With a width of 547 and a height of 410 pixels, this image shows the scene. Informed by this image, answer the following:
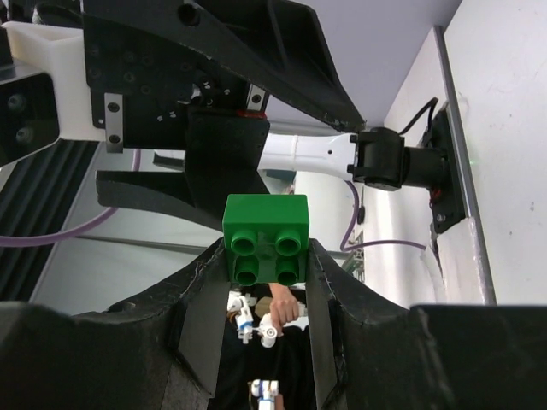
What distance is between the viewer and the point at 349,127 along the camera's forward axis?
0.126 meters

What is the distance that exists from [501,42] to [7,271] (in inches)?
125.49

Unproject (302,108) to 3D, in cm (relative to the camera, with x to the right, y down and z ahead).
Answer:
(0.8, -3.6, 12.6)

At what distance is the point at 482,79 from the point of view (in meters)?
0.457

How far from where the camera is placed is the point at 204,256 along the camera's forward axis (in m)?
0.117

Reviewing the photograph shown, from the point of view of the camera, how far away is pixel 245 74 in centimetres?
12.9

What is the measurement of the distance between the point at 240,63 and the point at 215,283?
0.267 feet

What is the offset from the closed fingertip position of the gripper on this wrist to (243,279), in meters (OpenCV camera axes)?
(-0.009, 0.012, -0.016)

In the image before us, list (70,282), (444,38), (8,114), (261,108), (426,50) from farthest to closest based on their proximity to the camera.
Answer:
(70,282)
(426,50)
(444,38)
(261,108)
(8,114)

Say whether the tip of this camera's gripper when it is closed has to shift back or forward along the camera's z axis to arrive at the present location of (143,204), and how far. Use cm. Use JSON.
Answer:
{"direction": "forward", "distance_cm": 4.4}

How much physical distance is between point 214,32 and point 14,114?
108mm

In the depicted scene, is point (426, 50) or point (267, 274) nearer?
point (267, 274)

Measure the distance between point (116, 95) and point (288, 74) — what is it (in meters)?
0.095

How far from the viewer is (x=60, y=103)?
17.3 cm

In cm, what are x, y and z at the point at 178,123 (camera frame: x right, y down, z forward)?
(-6.0, -4.7, 19.7)

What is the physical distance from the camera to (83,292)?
2.739m

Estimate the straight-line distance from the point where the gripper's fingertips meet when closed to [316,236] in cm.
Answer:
240.3

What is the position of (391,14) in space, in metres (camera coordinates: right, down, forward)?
(0.207, -0.350, 0.617)

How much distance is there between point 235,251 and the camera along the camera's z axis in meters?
0.122

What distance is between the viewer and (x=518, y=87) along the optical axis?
1.255 feet

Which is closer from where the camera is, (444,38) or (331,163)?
(331,163)

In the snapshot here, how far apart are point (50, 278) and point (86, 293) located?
361mm

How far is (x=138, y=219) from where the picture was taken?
298.7cm

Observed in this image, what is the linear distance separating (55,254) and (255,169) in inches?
130.23

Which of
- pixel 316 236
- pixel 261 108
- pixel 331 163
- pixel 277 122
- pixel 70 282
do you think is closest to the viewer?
pixel 261 108

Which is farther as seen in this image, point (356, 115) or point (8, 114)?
point (8, 114)

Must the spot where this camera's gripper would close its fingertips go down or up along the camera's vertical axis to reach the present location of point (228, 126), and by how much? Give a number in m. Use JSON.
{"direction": "up", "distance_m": 0.064}
